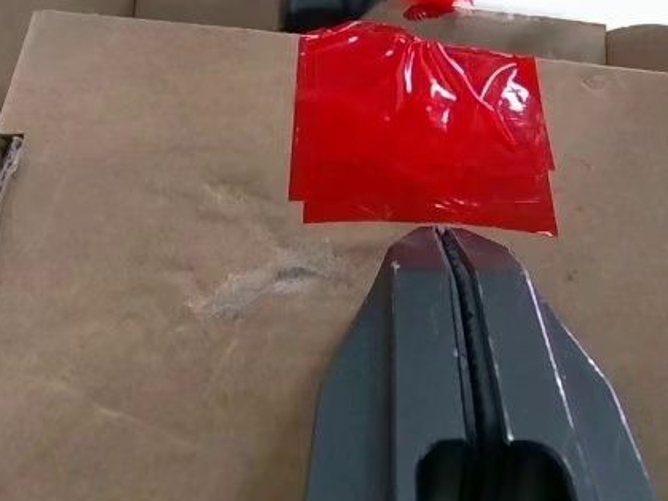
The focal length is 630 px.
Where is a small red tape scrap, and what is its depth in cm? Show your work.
Pixel: (420, 131)
Endpoints: (295, 120), (545, 132)
Size in pixels = √((545 − 295)² + (132 − 120)²) = 250 px
Actual size ≈ 4.8 cm
Distance from the camera = focal length × actual size ÷ size in pixels = 630 × 4.8 ÷ 250 = 12.1 cm
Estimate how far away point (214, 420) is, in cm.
8.7
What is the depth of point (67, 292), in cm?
9.0
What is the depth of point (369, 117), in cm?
11.6
